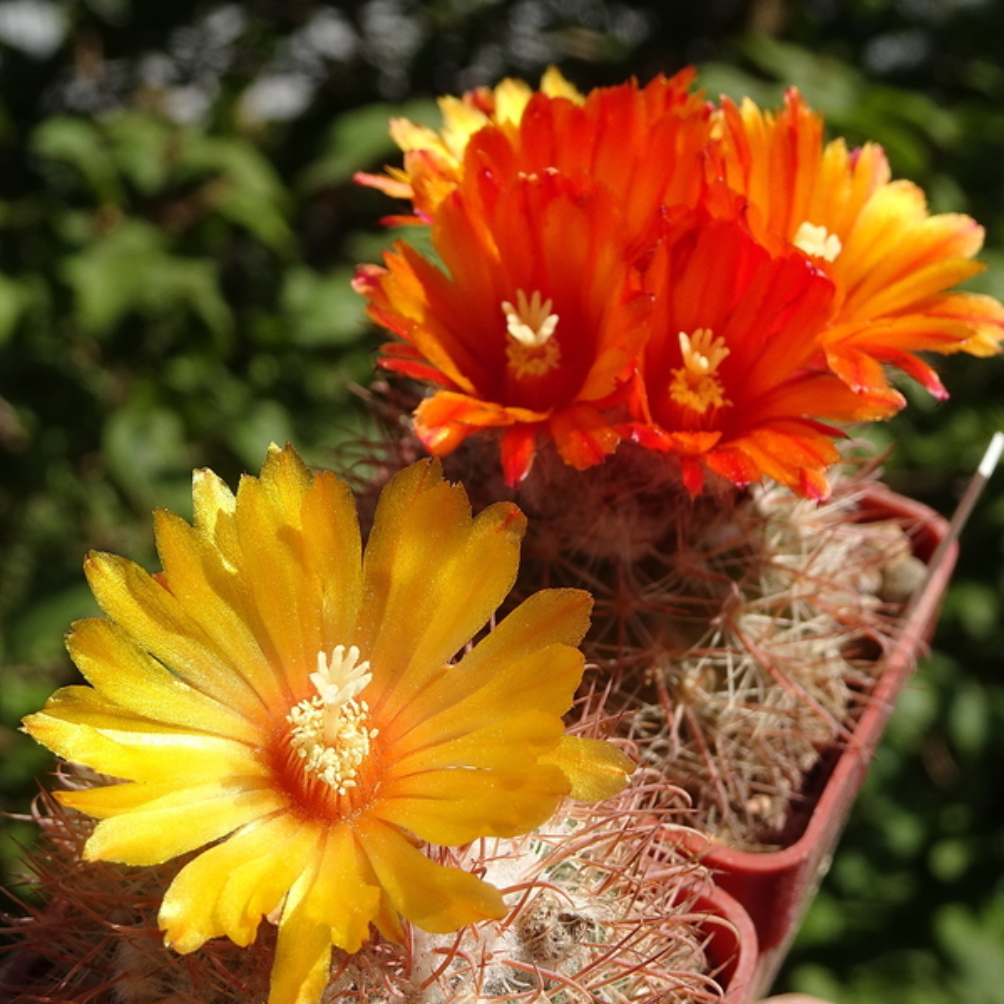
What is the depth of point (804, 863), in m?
0.248
